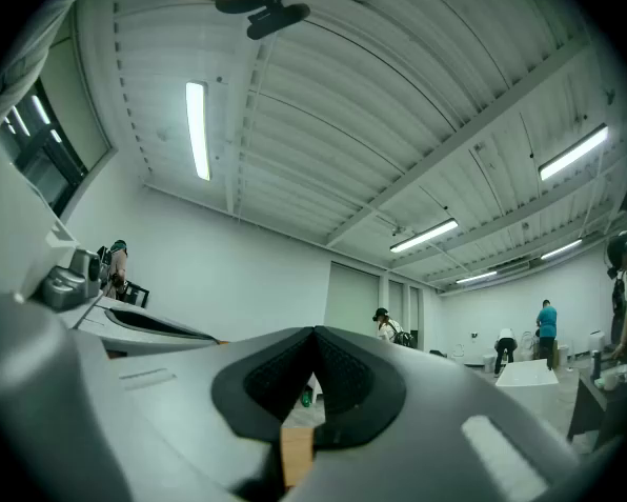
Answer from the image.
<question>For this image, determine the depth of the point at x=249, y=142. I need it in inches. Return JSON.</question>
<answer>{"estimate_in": 58.7}</answer>
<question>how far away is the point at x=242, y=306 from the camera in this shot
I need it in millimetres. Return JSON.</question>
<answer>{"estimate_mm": 2285}</answer>
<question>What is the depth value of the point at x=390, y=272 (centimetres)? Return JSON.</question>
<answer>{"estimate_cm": 378.3}</answer>
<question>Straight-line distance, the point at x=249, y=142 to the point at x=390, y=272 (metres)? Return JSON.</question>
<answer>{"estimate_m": 3.921}</answer>
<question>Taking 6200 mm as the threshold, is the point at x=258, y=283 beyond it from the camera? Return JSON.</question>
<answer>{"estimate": false}</answer>
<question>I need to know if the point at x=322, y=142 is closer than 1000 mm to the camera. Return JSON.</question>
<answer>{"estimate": false}</answer>
